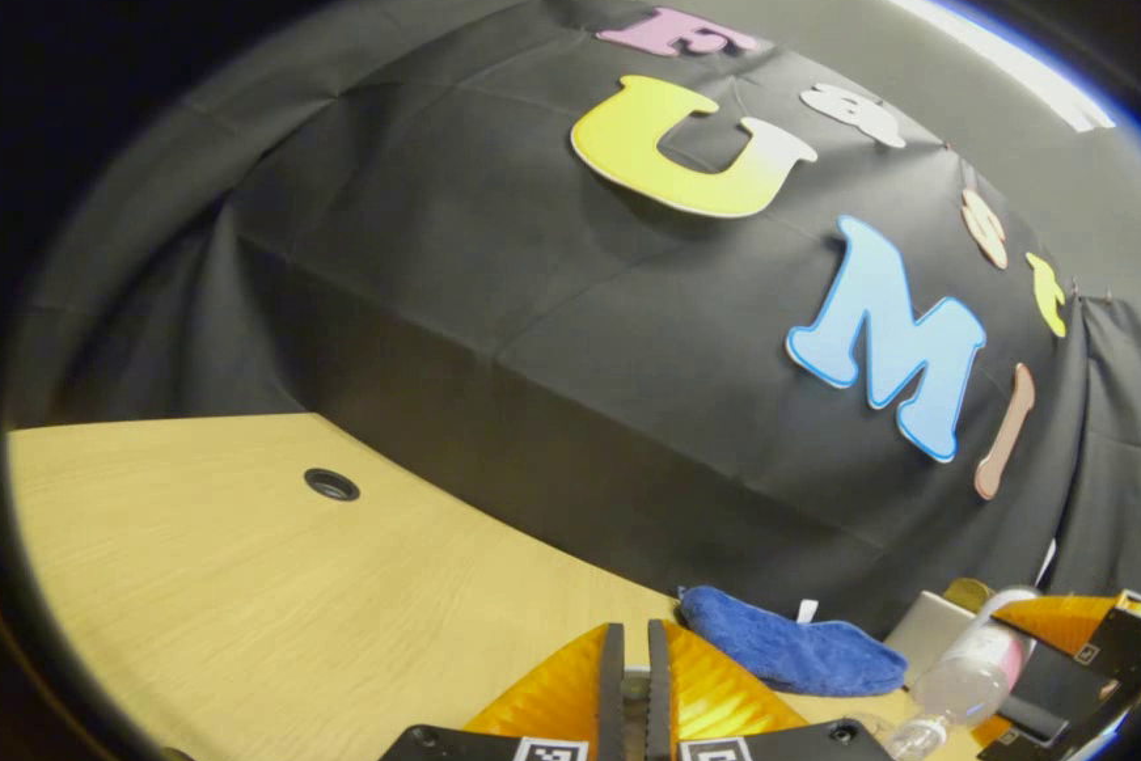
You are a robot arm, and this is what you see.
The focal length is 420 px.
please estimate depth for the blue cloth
Approx. 420mm.

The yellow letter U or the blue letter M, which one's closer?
The yellow letter U.

